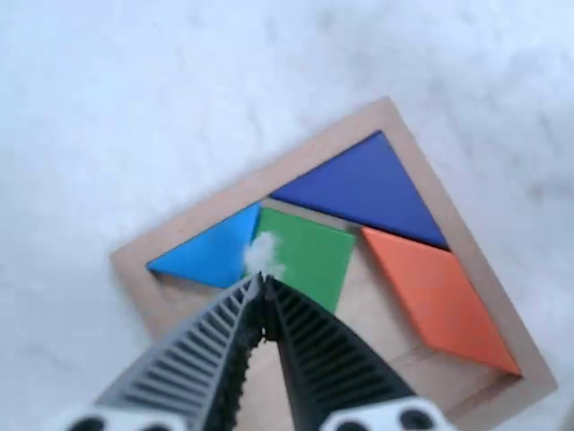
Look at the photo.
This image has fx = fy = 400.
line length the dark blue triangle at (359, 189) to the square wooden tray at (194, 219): 6.0 centimeters
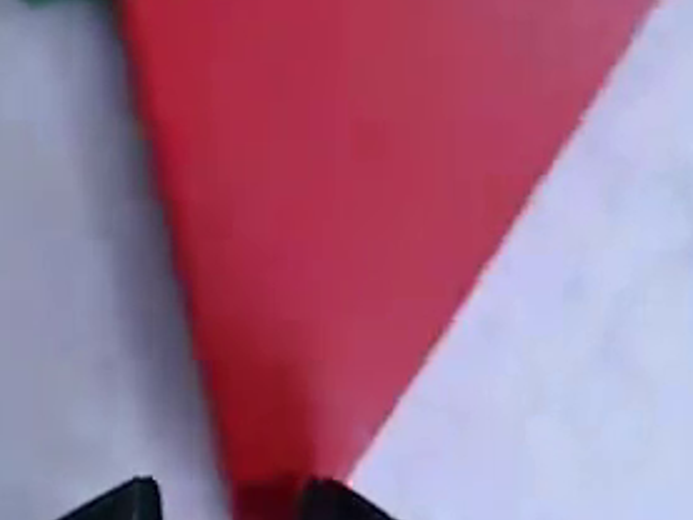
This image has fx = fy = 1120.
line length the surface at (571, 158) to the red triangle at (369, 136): 2.7 centimeters
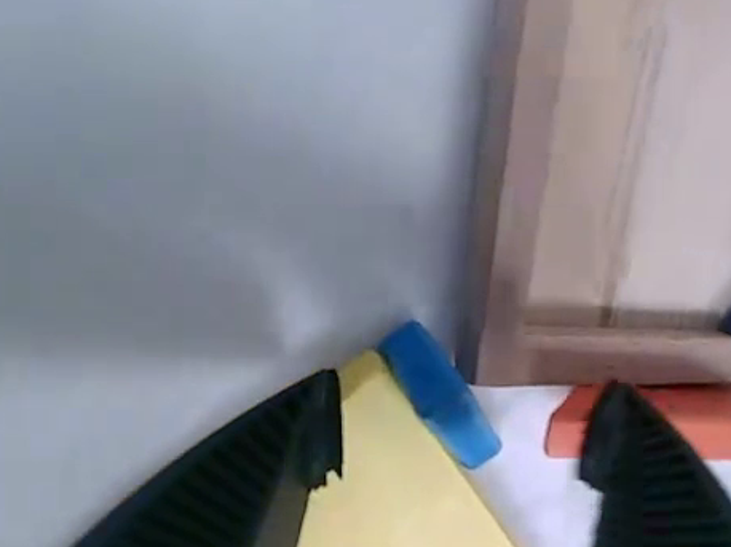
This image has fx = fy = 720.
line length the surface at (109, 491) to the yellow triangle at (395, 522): 5.3 centimeters
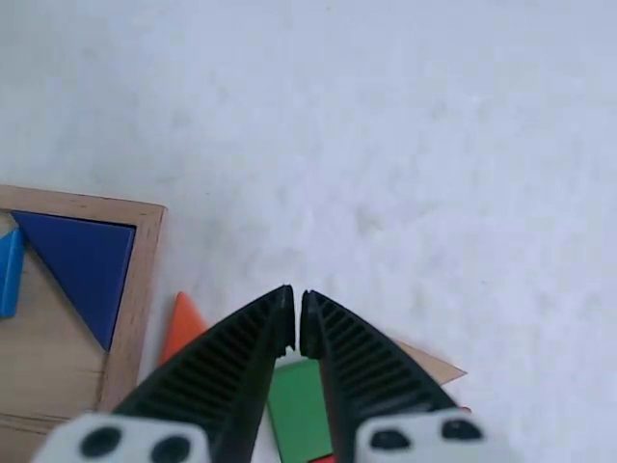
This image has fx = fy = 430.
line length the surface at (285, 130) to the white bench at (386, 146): 4.5 centimeters
